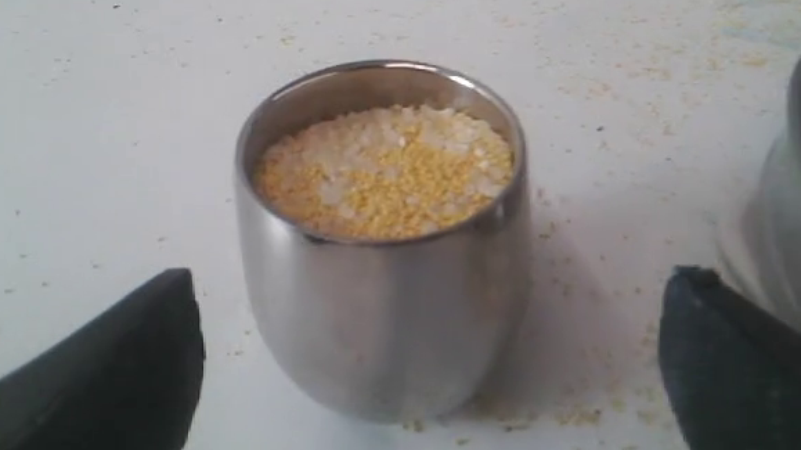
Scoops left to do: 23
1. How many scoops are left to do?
23 scoops
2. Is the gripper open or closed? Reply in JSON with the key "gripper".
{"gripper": "open"}
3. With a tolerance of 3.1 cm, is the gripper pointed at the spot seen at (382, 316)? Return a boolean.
true
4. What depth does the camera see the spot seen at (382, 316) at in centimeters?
14.1
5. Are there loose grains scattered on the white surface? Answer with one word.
Yes
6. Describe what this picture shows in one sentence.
A shiny metal cup filled with yellow and whitish grains stands on a white surface between two dark gripper fingers, with part of another container at the right edge.
